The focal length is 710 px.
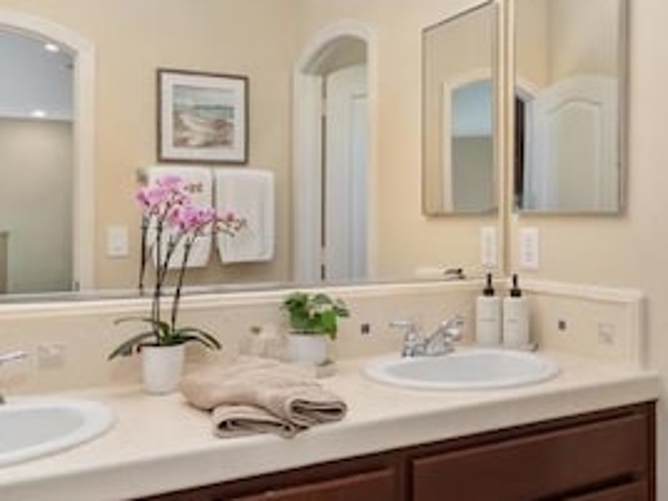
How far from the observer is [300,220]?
6.61 ft

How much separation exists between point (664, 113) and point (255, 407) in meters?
1.22

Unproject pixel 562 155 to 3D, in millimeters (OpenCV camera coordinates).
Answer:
(679, -281, 2051)

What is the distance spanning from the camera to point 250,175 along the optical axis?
1.95 m

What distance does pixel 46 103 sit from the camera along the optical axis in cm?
172

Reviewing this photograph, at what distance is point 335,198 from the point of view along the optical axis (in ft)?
6.80

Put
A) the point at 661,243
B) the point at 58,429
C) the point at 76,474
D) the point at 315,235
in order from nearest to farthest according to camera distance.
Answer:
the point at 76,474 < the point at 58,429 < the point at 661,243 < the point at 315,235

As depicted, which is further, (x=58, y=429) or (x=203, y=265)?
(x=203, y=265)

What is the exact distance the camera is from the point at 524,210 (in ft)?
7.19

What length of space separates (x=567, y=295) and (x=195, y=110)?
1.14 m

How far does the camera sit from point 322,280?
6.68 ft

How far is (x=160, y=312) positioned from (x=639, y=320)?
1199mm

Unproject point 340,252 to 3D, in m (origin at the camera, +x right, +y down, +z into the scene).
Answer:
(0.03, 0.01, 2.07)

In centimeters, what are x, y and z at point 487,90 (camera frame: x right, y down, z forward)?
(50, -52, 226)

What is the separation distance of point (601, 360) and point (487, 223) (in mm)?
590

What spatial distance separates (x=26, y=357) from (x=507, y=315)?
1.27 metres

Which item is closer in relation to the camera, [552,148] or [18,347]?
[18,347]

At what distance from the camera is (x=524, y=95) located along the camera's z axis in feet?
7.19

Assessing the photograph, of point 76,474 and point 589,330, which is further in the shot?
point 589,330

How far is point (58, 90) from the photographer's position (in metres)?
1.74

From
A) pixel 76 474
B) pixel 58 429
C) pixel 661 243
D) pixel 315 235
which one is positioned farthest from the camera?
pixel 315 235

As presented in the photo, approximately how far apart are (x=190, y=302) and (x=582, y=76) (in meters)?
1.23

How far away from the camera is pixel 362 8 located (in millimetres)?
2101
